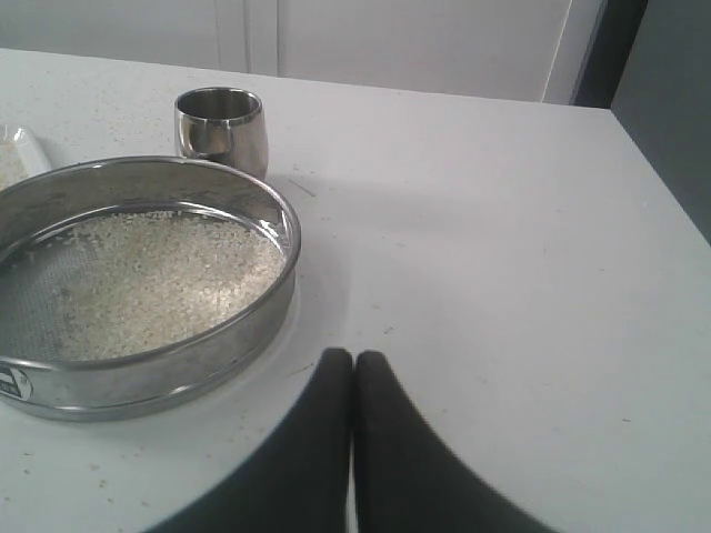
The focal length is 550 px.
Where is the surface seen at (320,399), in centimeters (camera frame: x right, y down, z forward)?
(-0.6, 2.5, 9.0)

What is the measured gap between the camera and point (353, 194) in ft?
1.64

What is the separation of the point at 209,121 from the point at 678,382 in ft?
1.21

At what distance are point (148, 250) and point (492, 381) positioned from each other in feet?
0.84

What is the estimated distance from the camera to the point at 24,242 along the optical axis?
39.2 cm

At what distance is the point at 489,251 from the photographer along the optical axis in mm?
440

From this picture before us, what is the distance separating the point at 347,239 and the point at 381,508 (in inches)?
14.96

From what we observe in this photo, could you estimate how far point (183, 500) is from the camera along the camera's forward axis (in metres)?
0.26

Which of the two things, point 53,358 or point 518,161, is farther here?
point 518,161

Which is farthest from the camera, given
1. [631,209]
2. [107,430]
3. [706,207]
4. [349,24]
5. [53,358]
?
[349,24]

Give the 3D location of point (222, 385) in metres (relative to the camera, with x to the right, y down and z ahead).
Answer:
(-0.075, 0.081, 0.313)

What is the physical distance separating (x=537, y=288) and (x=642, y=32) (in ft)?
2.32

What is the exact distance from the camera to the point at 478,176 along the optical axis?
0.55 metres

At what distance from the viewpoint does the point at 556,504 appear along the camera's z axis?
0.27 metres

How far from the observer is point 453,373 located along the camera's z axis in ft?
1.09

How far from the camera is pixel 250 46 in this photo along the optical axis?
1055 millimetres

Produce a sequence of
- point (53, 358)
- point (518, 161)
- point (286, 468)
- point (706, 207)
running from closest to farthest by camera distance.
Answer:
point (286, 468), point (53, 358), point (518, 161), point (706, 207)

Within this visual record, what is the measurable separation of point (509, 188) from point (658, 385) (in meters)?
0.24

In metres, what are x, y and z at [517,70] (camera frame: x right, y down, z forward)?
(0.301, -0.322, 1.018)

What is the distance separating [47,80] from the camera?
0.67 meters

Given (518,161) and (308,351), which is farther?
(518,161)

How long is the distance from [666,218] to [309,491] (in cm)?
52.2
